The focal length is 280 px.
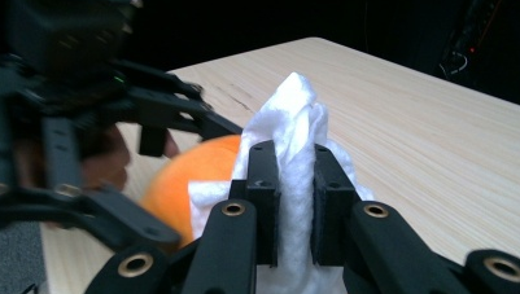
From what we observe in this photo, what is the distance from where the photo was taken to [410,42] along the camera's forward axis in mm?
1585

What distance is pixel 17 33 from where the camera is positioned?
123 mm

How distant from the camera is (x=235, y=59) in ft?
1.845

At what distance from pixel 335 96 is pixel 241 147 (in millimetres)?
362

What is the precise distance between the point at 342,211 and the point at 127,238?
8.2 cm

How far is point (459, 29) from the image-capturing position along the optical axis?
1538 millimetres

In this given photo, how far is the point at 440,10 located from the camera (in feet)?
4.742

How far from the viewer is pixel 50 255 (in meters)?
0.222

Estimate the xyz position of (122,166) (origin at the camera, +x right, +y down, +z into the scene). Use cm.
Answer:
(-9.1, 1.3, 18.6)

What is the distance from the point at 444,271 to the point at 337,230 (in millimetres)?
28

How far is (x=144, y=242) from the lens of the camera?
0.098 metres

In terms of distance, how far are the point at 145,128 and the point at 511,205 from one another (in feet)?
1.087

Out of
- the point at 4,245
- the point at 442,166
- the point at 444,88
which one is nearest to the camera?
the point at 442,166

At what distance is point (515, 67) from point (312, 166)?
1.957 m

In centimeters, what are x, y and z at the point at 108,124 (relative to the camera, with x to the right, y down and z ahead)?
(-8.9, -1.3, 16.5)

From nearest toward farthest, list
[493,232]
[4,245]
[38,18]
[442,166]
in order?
[38,18]
[493,232]
[442,166]
[4,245]

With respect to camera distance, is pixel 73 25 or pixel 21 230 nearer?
pixel 73 25

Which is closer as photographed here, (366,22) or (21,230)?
(21,230)

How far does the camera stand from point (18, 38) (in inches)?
4.91

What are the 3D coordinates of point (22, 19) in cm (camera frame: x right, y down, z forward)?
(-10.2, -5.5, 12.0)

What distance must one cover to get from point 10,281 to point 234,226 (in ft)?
3.848

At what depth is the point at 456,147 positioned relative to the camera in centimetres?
34.0

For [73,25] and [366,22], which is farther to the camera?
[366,22]
